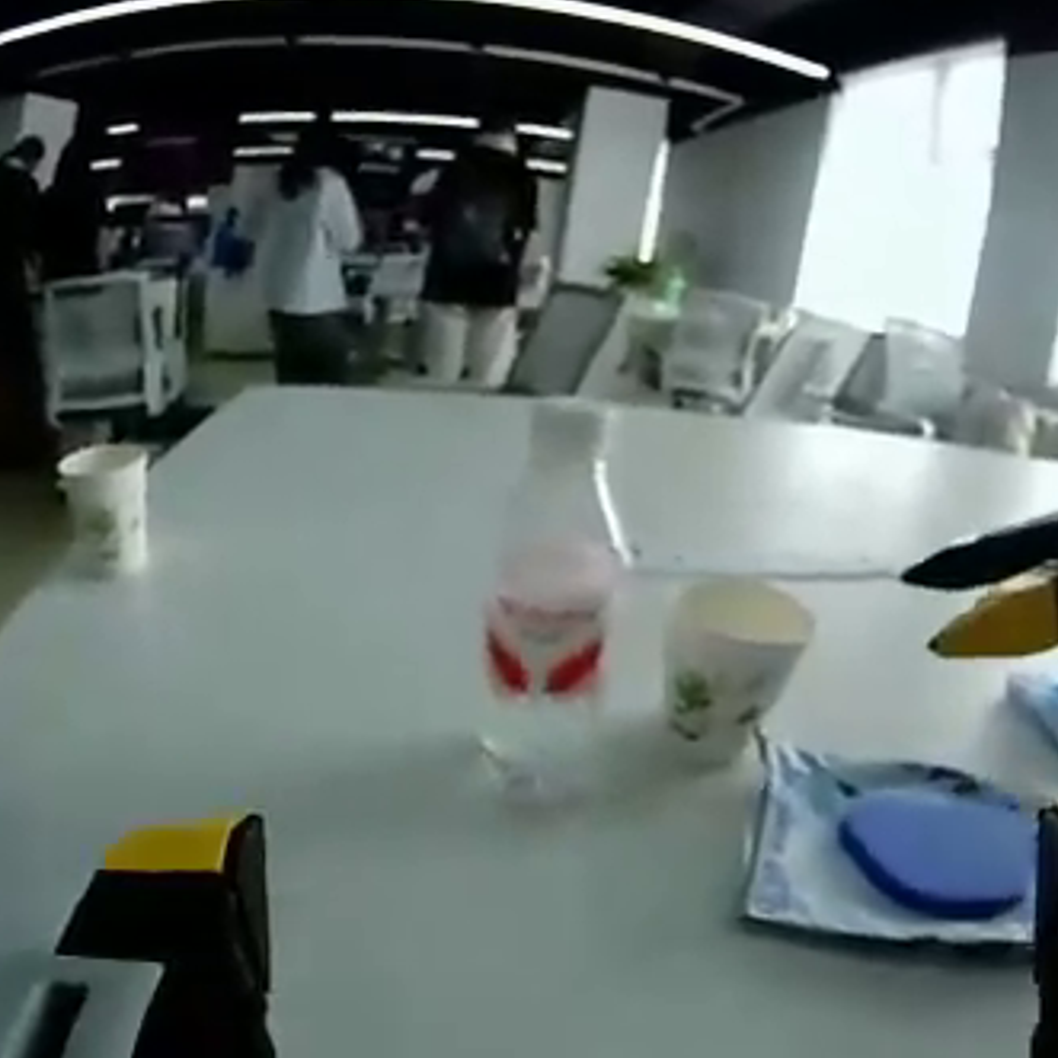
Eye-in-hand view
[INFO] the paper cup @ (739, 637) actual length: 3 inches
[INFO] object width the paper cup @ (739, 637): 2 inches
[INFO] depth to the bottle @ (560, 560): 10 inches
